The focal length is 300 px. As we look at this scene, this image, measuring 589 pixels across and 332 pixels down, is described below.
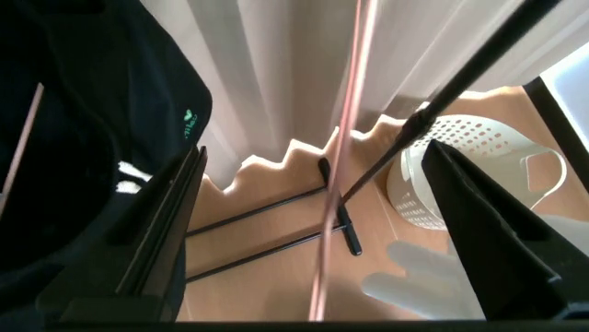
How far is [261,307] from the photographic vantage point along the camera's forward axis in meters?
1.10

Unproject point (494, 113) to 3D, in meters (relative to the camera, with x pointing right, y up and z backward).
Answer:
(0.920, 0.225, -1.349)

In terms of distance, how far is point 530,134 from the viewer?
4.325ft

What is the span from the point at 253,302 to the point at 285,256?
198 millimetres

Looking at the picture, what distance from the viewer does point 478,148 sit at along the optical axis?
3.611 ft

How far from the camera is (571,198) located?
4.016ft

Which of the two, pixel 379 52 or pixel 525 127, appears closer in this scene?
pixel 379 52

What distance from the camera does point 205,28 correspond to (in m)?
0.53

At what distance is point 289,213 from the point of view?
120.2 centimetres

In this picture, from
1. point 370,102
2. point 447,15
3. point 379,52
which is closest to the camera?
point 447,15

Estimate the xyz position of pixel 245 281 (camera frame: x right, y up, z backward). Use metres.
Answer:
(-0.168, -0.438, -1.124)

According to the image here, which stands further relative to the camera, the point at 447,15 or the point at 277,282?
the point at 277,282

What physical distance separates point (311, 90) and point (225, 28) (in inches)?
15.02

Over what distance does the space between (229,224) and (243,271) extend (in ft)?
0.61

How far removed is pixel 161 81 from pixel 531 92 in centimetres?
160.8

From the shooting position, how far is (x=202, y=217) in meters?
1.19

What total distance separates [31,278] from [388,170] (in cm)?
120.2

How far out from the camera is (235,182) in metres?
1.24

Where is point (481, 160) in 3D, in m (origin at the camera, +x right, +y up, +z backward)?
(0.708, 0.015, -1.109)

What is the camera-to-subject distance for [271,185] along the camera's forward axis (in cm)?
123.6

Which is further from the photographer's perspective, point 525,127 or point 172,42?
point 525,127

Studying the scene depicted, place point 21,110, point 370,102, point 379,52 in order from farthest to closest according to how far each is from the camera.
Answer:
point 370,102
point 379,52
point 21,110

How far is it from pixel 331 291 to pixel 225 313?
0.39 meters
